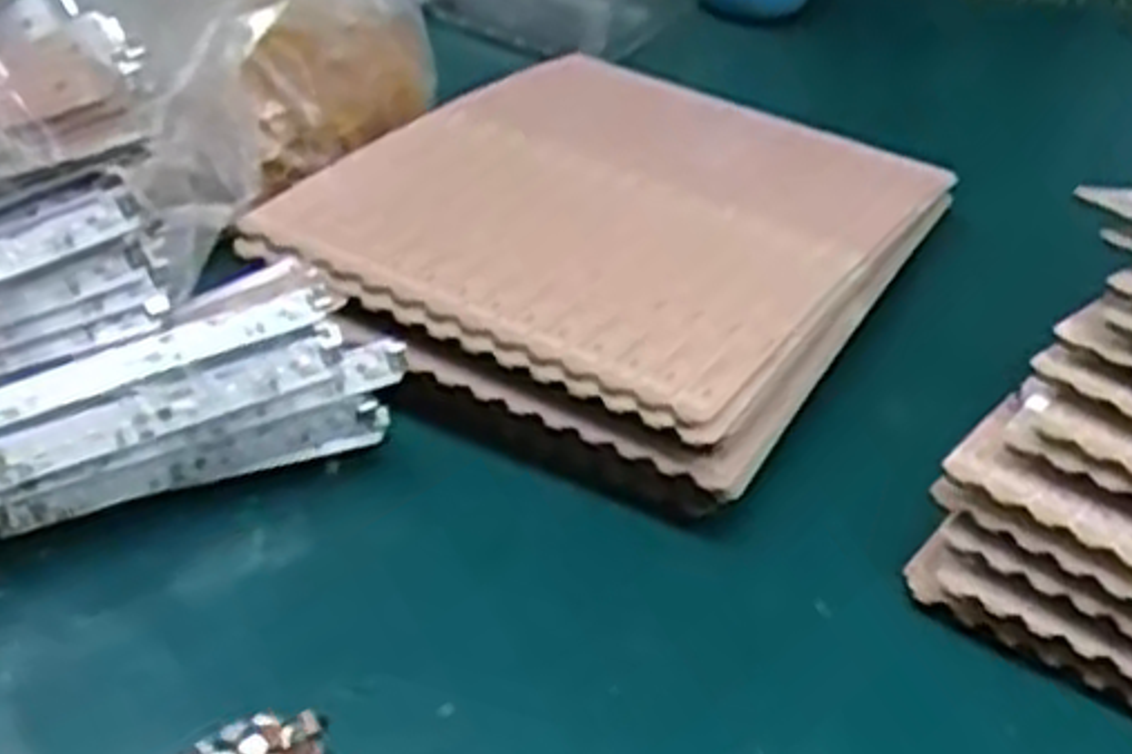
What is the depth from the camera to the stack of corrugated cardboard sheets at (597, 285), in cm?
68.6
